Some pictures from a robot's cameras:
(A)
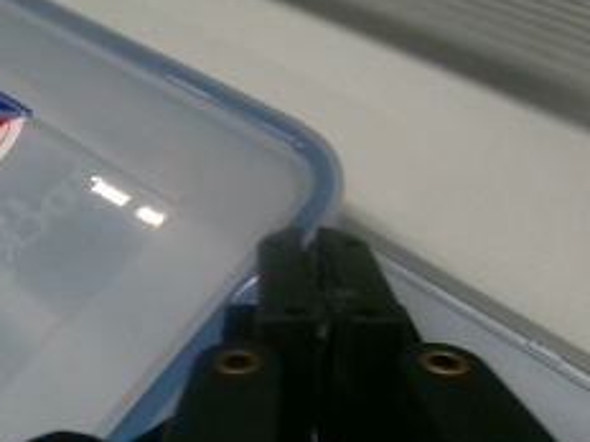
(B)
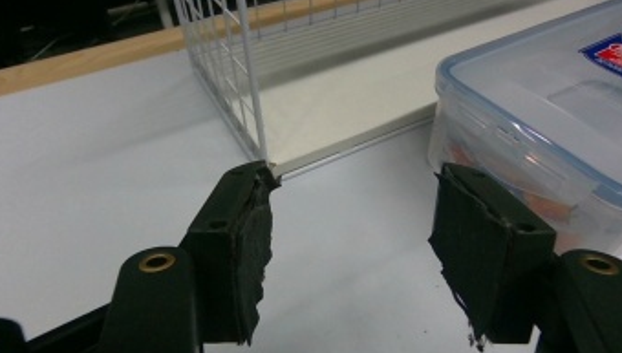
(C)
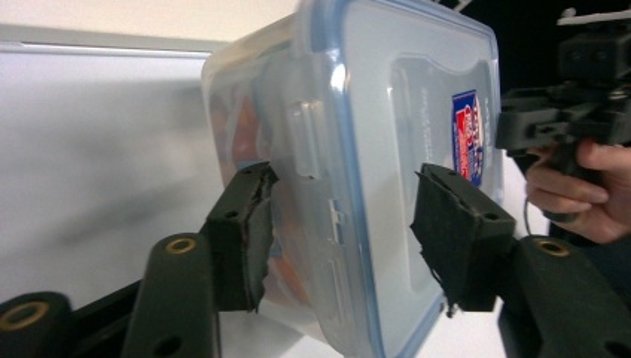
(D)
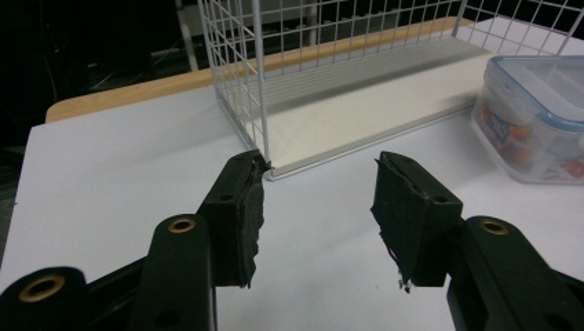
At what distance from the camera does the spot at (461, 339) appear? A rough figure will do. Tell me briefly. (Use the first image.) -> Maybe 172 millimeters.
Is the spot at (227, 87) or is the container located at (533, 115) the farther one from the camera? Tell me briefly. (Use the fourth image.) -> The spot at (227, 87), by depth.
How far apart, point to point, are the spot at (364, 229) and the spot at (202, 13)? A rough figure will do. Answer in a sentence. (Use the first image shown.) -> My estimate is 128 millimeters.
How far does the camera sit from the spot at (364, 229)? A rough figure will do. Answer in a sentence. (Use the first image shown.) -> I'd say 182 millimeters.
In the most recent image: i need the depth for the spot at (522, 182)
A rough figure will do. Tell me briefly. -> 266 millimeters.
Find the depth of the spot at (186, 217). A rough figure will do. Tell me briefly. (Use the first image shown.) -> Depth: 182 millimeters.
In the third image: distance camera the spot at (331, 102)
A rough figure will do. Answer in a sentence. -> I'd estimate 79 millimeters.
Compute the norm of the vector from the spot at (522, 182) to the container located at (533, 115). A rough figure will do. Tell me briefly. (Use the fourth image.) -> About 64 millimeters, straight-line.
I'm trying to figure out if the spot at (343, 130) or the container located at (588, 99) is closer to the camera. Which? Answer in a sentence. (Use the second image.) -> The container located at (588, 99) is nearer.
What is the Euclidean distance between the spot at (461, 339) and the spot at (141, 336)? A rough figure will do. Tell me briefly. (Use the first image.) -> Approximately 98 millimeters.
